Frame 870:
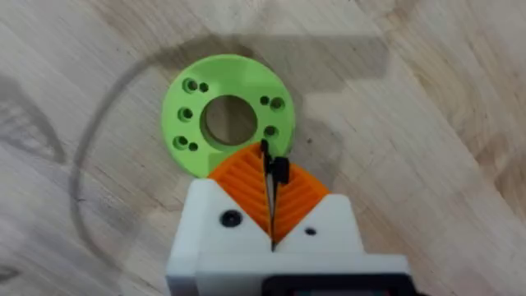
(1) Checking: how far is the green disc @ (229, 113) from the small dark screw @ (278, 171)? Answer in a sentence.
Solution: The direct distance between the green disc @ (229, 113) and the small dark screw @ (278, 171) works out to 6.5 centimetres.
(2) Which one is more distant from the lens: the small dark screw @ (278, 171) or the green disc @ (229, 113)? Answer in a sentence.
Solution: Of the small dark screw @ (278, 171) and the green disc @ (229, 113), the more remote from the camera is the green disc.
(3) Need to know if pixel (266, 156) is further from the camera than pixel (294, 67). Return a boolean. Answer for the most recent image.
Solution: false
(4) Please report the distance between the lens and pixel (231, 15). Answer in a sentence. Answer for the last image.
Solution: The range from the camera to pixel (231, 15) is 20.4 centimetres.
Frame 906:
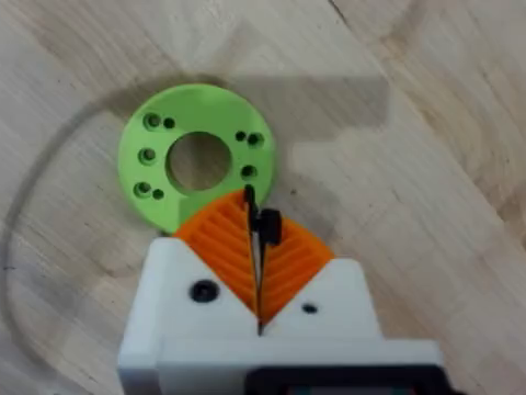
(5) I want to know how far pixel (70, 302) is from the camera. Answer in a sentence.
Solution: The distance from the camera to pixel (70, 302) is 24.7 centimetres.
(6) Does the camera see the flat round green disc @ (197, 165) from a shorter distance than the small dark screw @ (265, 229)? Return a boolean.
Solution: false
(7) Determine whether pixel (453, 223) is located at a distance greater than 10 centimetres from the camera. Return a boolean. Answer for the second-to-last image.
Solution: true
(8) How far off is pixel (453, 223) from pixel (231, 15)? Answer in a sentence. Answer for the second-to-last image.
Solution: distance from pixel (231, 15) to pixel (453, 223) is roughly 26.2 centimetres
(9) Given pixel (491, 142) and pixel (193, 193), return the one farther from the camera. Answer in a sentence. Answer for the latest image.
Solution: Of the pair pixel (491, 142) and pixel (193, 193), the one farther out is pixel (491, 142).
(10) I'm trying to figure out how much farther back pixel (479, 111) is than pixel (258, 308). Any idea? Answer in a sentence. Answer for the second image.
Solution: The range offset of pixel (479, 111) beyond pixel (258, 308) is 11.9 centimetres.
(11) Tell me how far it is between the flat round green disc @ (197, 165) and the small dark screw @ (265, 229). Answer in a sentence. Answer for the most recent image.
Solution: The real-world distance between the flat round green disc @ (197, 165) and the small dark screw @ (265, 229) is approximately 7.9 centimetres.
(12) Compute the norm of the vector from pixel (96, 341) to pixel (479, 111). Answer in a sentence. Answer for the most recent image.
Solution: The direct distance between pixel (96, 341) and pixel (479, 111) works out to 29.0 centimetres.
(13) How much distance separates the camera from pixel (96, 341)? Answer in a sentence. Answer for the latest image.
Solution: The image puts pixel (96, 341) at a depth of 25.6 centimetres.
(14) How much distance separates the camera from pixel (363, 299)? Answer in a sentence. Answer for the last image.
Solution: The camera depth at pixel (363, 299) is 15.1 centimetres.
